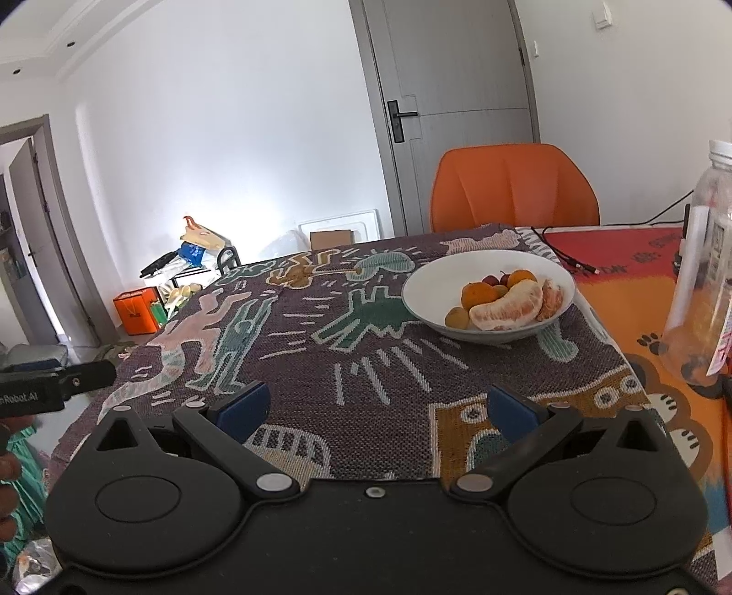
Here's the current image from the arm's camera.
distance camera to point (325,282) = 55.6 cm
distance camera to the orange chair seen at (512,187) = 85.5 cm
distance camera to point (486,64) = 139.3 cm
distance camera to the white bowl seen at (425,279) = 43.4 cm
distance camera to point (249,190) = 184.7 cm
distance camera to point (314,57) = 145.8 cm
